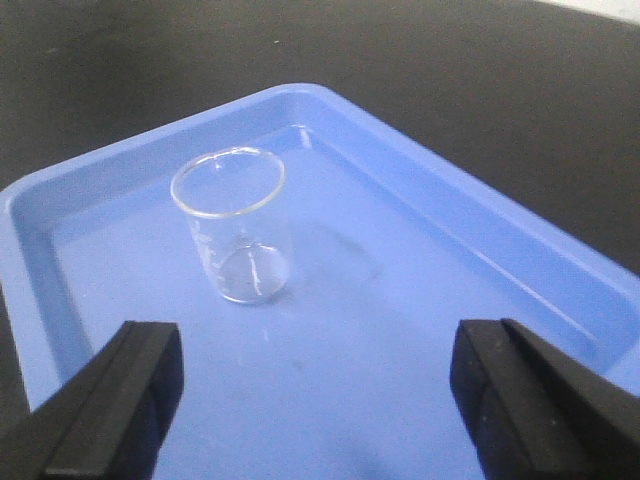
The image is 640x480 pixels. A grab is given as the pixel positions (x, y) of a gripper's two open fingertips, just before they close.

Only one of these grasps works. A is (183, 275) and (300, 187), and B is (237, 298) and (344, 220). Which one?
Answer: A

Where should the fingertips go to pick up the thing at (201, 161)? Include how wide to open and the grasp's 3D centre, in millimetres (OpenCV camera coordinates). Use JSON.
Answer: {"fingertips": [[162, 233], [307, 203]], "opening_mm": 81, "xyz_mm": [-47, -4, 273]}

